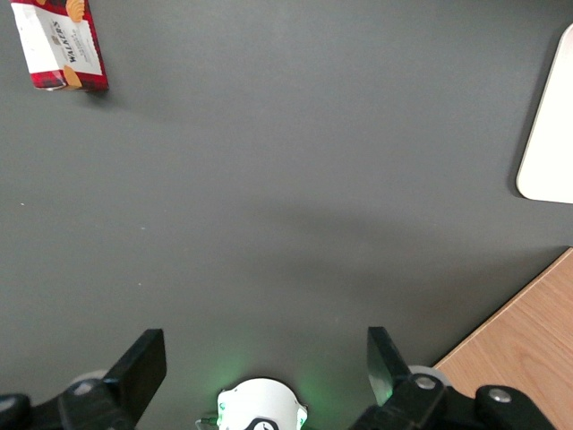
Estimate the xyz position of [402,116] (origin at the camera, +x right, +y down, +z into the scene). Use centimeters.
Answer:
(17.5, -15.9, 53.5)

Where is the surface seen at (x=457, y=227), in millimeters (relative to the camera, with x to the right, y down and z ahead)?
(288, 14, 590)

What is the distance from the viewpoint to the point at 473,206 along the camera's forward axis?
1.894 ft

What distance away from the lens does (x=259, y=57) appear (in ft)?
1.686

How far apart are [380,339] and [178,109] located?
1.663 ft

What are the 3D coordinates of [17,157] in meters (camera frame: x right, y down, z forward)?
(-0.451, -0.104, 0.573)

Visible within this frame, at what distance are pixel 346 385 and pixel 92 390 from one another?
69.1 cm

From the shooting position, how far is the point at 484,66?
1.670 feet

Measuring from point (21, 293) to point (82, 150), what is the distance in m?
0.320

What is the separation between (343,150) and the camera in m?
0.554

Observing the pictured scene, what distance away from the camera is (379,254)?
1.999 ft

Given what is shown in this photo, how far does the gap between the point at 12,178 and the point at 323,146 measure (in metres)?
0.527

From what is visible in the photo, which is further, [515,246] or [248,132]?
[515,246]

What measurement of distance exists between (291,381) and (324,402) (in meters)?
0.089

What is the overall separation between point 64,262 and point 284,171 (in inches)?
17.36

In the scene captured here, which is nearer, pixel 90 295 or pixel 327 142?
pixel 327 142

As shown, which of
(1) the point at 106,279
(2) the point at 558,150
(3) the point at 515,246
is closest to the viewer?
(2) the point at 558,150

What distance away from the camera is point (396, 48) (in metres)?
0.505

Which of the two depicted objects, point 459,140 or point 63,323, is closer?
point 459,140

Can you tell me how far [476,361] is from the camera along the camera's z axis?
0.595m

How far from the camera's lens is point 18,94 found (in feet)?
1.774

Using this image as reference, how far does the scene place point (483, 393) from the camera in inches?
3.81

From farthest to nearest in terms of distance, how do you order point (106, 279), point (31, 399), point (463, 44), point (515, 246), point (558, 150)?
point (31, 399)
point (106, 279)
point (515, 246)
point (558, 150)
point (463, 44)
